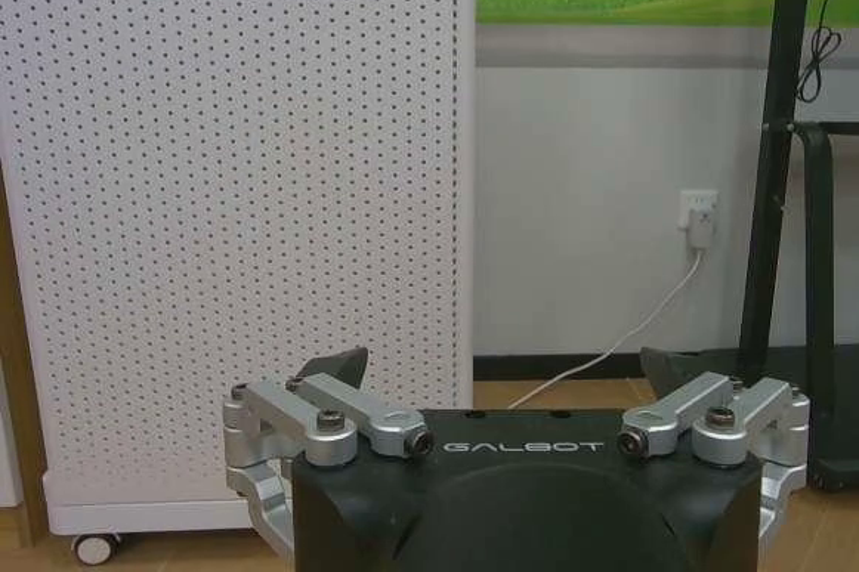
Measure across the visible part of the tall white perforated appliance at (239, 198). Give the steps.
True span ~ 53.8 cm
Edges: (9, 198), (470, 198)
Apparent span = 470 - 9 = 461 px
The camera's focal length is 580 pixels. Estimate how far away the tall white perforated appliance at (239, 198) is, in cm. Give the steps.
Distance = focal length * true span / apparent span = 580 * 53.8 / 461 = 67.7 cm
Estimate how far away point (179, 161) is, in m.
0.68
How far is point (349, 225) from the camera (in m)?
0.70
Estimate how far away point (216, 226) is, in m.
0.69
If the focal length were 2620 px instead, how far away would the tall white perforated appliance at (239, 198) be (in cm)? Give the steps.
Distance = focal length * true span / apparent span = 2620 * 53.8 / 461 = 305.8 cm
